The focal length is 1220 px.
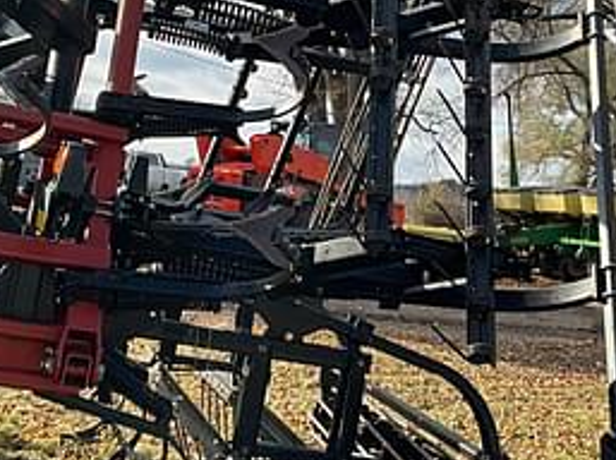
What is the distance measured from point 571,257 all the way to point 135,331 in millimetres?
15210

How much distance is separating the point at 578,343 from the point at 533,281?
15.9ft

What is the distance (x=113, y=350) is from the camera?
4262 mm

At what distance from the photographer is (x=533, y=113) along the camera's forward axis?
48.0 meters

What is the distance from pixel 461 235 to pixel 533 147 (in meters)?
46.8

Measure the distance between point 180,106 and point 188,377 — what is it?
3.37 meters

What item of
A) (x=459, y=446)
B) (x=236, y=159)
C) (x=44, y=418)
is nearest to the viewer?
(x=459, y=446)

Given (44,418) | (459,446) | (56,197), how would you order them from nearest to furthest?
(56,197) < (459,446) < (44,418)

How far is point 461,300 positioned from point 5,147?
5.21ft

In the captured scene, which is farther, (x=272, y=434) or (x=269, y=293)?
(x=272, y=434)

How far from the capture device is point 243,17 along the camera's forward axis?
476cm

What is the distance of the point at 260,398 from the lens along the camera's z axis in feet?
14.4

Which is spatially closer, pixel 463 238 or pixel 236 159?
pixel 463 238

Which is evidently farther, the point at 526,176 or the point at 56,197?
the point at 526,176

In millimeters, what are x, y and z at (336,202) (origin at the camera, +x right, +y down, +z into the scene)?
(128, -123, 5374)

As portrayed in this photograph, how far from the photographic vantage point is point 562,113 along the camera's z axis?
45.8 metres

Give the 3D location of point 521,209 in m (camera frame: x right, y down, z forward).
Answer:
(3.48, -0.33, 19.75)

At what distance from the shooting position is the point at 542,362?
10239 mm

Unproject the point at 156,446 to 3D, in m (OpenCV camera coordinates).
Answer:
(-0.75, 1.08, 6.26)

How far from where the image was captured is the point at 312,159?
1334cm

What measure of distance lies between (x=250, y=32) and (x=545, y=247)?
47.4 feet

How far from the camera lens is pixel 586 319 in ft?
46.1

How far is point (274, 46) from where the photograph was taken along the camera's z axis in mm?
4371
